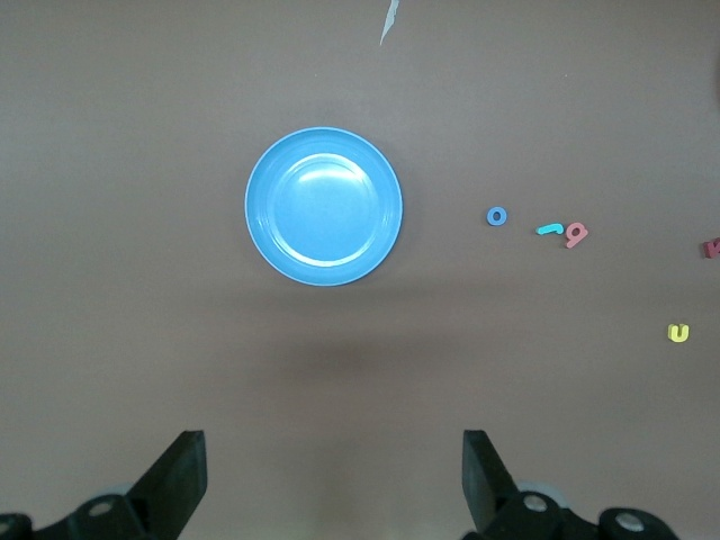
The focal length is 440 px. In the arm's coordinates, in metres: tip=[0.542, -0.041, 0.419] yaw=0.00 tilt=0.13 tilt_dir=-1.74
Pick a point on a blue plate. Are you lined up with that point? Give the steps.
Blue plate: at (323, 199)
Going straight down, the gripper lands at: (362, 254)
Error right in the picture: about -0.049 m
Error up in the picture: about 0.072 m
Picture right, in the arm's axes = (cos(yaw), sin(yaw)) = (cos(0.00), sin(0.00)) = (1.000, 0.000)
Picture up, in the arm's axes = (-sin(yaw), cos(yaw)) = (0.000, 1.000)
Move = error right * picture right + error up * picture up = -0.049 * (1.000, 0.000) + 0.072 * (0.000, 1.000) = (-0.049, 0.072) m
Target = tip + move = (0.542, -0.041) + (-0.049, 0.072) = (0.493, 0.031) m
Length of the move = sqrt((-0.049)^2 + 0.072^2) = 0.087 m
Lined up (within 0.02 m)? 0.087 >= 0.02, so no
